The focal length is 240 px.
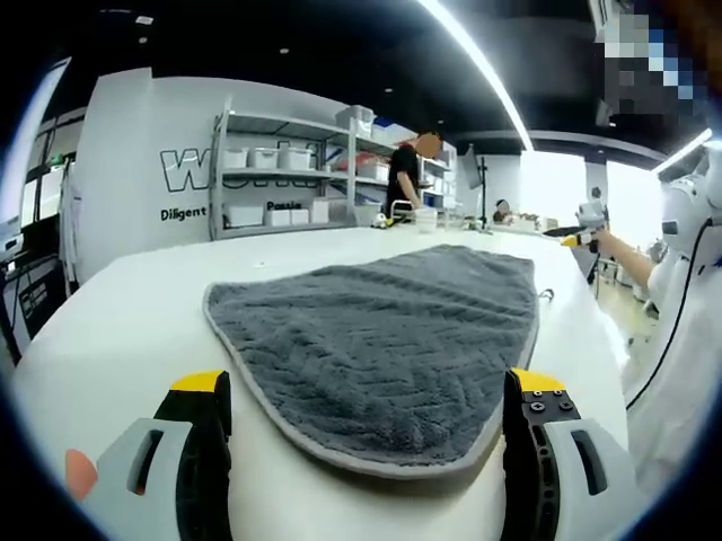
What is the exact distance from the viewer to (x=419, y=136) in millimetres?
4307

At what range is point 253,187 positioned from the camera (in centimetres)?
240.5

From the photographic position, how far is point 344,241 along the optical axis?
2.690 feet

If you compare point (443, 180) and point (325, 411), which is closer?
point (325, 411)

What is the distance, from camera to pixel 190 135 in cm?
170.0

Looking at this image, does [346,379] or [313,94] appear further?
[313,94]

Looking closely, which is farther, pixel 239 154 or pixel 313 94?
pixel 313 94

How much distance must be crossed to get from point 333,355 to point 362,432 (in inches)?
2.74

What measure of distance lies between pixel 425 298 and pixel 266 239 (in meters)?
0.79

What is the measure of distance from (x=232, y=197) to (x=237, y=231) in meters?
0.62

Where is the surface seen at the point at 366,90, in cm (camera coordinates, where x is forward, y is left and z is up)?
(270.8, -0.2, 255.4)

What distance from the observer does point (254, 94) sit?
2065 mm

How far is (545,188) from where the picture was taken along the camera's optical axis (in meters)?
4.55

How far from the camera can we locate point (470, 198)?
18.966 feet

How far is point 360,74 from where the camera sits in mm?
2280

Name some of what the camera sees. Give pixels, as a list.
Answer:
- white table (124, 327)

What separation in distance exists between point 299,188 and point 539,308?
3.01 metres

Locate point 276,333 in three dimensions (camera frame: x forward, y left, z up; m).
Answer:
(0.182, 0.073, -0.051)
